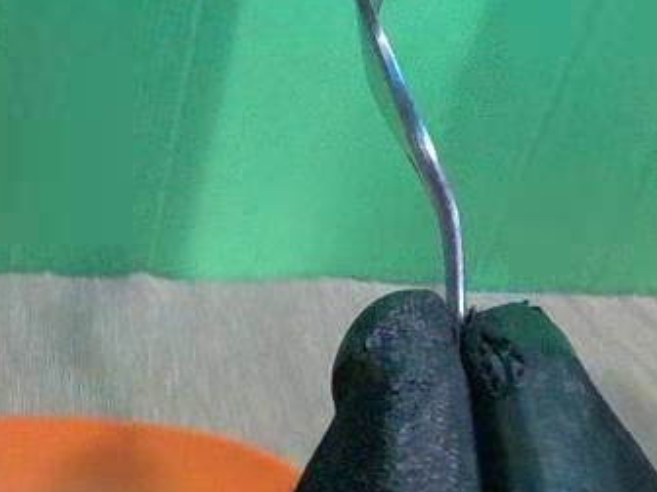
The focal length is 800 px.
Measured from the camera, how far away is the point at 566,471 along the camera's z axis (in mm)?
62

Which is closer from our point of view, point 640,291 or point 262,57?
point 262,57

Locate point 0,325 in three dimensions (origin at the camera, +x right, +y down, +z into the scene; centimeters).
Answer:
(-13.2, 3.3, 33.0)

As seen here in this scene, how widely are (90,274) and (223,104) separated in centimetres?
10.1

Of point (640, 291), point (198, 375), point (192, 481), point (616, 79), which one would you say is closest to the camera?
point (192, 481)

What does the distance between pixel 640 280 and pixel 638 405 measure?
12.1 centimetres

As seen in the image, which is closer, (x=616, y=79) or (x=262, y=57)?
(x=262, y=57)

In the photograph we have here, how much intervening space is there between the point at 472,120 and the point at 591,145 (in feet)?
0.268

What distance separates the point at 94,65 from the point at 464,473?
28.7cm

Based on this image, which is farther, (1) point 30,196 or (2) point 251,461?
(1) point 30,196

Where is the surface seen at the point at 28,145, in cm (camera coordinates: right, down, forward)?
(-11.9, -4.0, 32.8)

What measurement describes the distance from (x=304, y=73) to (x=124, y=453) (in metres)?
0.174

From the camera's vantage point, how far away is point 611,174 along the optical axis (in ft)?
1.465

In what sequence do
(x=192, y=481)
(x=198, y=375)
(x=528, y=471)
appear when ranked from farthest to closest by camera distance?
(x=198, y=375)
(x=192, y=481)
(x=528, y=471)

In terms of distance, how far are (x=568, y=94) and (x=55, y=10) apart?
244mm

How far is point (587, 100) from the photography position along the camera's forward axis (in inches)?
16.07

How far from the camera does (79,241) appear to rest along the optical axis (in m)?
0.361

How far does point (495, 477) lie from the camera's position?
0.066m

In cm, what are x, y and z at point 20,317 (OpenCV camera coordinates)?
(-12.7, 3.0, 33.7)

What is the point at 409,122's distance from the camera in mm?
106

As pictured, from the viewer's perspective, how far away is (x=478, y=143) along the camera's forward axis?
402mm

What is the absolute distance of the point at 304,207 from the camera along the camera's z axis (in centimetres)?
39.0

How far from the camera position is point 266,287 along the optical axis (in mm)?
404
